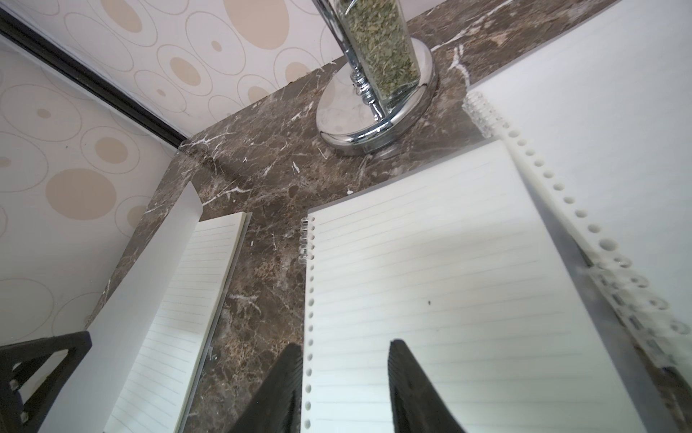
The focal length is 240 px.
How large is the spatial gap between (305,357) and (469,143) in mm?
208

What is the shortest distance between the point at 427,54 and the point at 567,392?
26.7 cm

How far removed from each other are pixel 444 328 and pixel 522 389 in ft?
0.140

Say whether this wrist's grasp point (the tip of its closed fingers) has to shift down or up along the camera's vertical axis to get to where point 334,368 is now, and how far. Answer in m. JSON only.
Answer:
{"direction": "down", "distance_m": 0.052}

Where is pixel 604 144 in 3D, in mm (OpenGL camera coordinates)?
(157, 40, -145)

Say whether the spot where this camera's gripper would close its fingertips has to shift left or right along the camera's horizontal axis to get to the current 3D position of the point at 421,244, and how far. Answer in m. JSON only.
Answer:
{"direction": "right", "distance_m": 0.057}

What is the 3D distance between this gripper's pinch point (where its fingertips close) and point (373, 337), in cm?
8.1

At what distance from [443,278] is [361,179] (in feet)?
0.397

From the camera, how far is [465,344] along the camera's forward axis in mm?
140

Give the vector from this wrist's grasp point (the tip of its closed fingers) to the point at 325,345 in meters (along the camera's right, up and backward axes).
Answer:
(-0.015, -0.042, -0.089)

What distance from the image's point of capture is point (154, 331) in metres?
0.324

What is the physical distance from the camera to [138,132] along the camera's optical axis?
618mm

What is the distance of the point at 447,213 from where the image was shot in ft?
0.585

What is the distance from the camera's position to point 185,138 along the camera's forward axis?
678 mm

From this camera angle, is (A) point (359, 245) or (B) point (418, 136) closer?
(A) point (359, 245)

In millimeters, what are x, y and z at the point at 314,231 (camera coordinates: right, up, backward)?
(-29, -15, -239)

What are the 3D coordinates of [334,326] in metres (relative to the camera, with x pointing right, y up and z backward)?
(-0.007, -0.080, -0.187)

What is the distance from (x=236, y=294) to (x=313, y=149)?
18.6 cm

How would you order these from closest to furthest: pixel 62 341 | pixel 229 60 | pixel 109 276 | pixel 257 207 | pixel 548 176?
pixel 548 176 < pixel 62 341 < pixel 257 207 < pixel 229 60 < pixel 109 276

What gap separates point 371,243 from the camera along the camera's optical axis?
0.201 meters

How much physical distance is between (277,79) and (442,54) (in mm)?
333

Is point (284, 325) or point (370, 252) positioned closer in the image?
point (370, 252)

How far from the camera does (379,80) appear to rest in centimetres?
21.9

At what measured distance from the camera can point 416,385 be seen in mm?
70

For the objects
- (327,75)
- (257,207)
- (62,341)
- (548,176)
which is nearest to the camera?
(548,176)

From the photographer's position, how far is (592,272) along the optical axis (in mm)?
125

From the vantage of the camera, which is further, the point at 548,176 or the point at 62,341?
the point at 62,341
